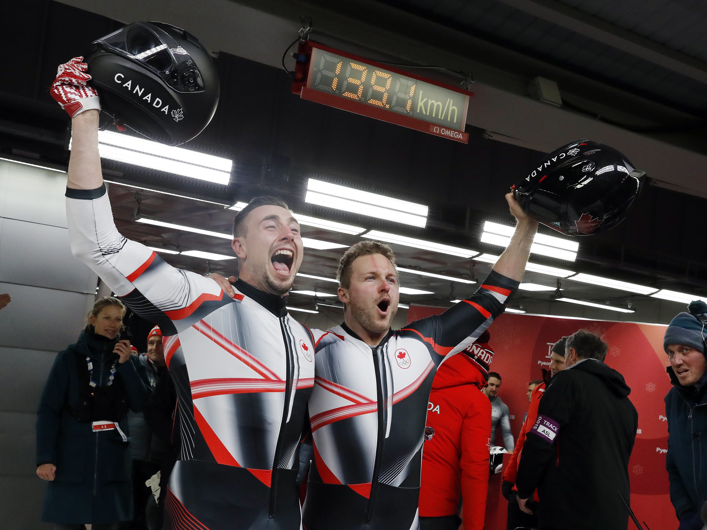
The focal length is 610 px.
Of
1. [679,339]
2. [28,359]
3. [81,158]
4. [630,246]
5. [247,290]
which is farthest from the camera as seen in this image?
[630,246]

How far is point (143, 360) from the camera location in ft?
15.1

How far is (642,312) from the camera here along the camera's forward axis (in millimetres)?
11786

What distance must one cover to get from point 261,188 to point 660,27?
9.85 ft

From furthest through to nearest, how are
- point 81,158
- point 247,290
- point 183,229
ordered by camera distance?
point 183,229, point 247,290, point 81,158

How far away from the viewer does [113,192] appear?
7177mm

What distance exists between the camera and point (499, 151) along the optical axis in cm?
555

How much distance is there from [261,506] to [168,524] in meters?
0.30

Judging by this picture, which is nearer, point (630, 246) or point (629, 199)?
point (629, 199)

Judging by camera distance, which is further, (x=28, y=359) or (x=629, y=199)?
(x=28, y=359)

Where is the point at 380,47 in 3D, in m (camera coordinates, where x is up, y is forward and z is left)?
(1.44, 4.00, -0.18)

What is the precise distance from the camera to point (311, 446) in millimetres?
2539

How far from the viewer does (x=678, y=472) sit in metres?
3.26

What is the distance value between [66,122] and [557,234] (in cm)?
451

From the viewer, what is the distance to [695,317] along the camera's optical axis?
126 inches

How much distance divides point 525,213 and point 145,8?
264 cm

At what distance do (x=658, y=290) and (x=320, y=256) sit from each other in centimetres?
519

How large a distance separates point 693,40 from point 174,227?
6.69 meters

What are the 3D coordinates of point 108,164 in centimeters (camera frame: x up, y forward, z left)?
(73, 438, 176)

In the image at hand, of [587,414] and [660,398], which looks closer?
[587,414]

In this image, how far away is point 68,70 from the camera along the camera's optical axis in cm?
170

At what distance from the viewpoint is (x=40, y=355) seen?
444cm

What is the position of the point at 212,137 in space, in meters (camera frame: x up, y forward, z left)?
(0.94, 4.45, 1.03)
